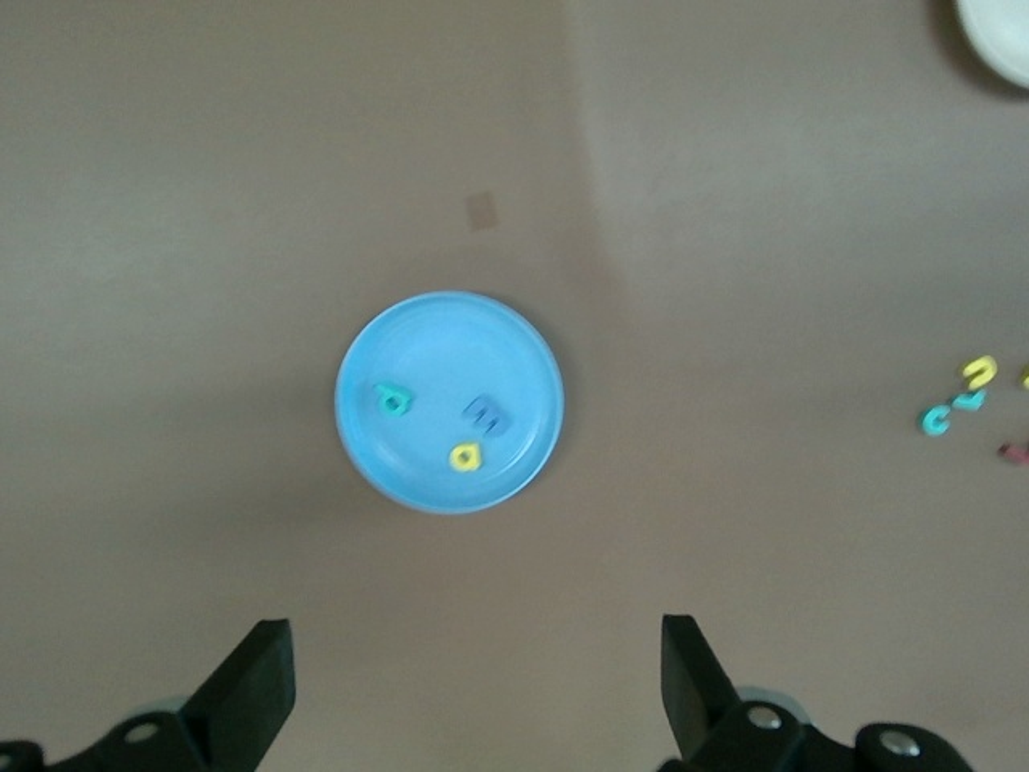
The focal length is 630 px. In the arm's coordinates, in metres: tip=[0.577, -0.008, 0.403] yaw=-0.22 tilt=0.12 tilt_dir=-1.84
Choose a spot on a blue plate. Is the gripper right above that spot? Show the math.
Blue plate: pixel (452, 346)
Spot straight below the gripper: (510, 367)
Offset right in the picture ≈ -0.052 m
Offset up in the picture ≈ 0.020 m
Picture right, in the arm's axes = (cos(yaw), sin(yaw)) = (cos(-0.22), sin(-0.22)) = (0.976, -0.218)
Picture up, in the arm's axes = (-sin(yaw), cos(yaw)) = (0.218, 0.976)
Move = offset right × picture right + offset up × picture up = -0.052 × (0.976, -0.218) + 0.020 × (0.218, 0.976) = (-0.046, 0.031) m
Goal = tip + move = (0.577, -0.008) + (-0.046, 0.031) = (0.531, 0.023) m
Distance to move = √((-0.046)² + 0.031²) = 0.055 m
Lined up (within 0.02 m)? 0.055 ≥ 0.02, so no
